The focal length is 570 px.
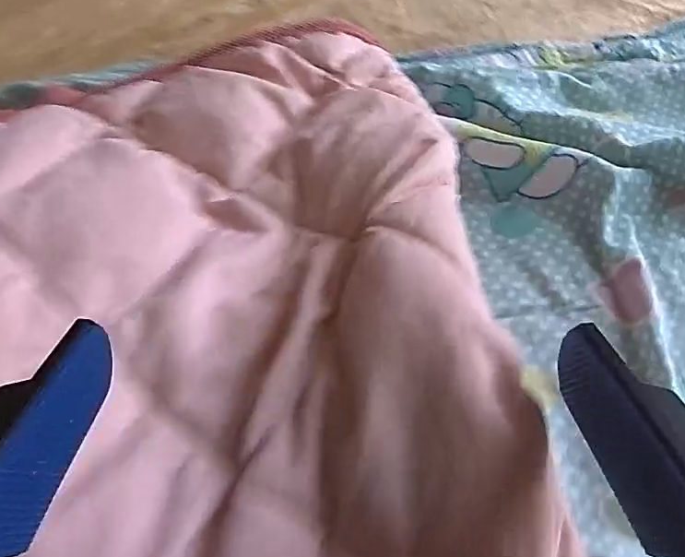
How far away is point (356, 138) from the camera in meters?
0.183

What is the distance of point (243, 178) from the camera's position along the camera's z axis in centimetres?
18.2

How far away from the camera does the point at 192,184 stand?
181 millimetres

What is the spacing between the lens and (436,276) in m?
0.128

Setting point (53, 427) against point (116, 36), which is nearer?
point (53, 427)

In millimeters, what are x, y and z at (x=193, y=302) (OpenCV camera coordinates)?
(-38, 7, 143)

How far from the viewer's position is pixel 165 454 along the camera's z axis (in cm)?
11.9

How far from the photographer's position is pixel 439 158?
168 mm

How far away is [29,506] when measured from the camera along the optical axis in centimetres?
7.9

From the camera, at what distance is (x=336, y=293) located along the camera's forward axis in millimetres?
140

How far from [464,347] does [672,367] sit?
132 millimetres

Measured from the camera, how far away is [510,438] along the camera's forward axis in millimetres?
104

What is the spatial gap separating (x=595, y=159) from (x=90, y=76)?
1.093ft

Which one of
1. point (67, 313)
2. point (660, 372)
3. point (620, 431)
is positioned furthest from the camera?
point (660, 372)

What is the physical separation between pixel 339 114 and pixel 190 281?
84 millimetres

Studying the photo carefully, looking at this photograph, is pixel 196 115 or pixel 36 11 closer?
pixel 196 115

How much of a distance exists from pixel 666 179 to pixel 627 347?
88mm

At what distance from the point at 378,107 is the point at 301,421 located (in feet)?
0.390

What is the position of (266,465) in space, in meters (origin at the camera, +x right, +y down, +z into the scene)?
(-0.016, 0.040, 0.116)

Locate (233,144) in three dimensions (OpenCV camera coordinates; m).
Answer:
(-0.038, -0.046, 0.191)

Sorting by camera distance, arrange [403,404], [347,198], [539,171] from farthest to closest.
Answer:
[539,171]
[347,198]
[403,404]

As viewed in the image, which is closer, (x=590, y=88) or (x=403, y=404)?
(x=403, y=404)

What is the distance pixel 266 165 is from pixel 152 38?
295 mm
